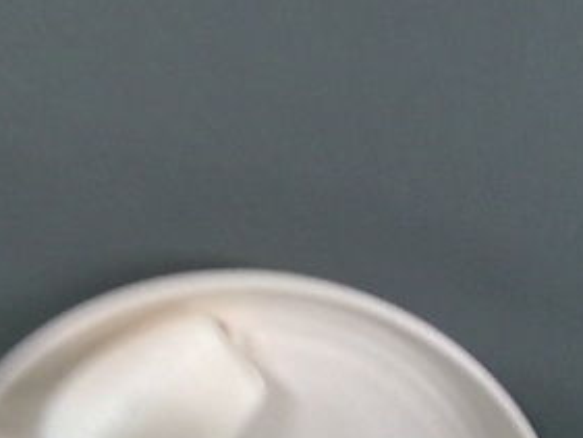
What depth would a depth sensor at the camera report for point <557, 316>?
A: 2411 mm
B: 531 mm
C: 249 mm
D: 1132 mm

C

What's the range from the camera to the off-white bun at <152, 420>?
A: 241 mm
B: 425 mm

A

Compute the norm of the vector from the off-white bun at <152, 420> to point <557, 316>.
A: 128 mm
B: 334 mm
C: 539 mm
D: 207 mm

A

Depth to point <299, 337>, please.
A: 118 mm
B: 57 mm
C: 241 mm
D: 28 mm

C

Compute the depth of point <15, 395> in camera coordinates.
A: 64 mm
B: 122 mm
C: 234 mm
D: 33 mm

C

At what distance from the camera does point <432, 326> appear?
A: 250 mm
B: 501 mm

A

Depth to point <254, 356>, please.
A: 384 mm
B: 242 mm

B

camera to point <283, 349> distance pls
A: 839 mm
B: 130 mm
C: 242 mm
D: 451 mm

C

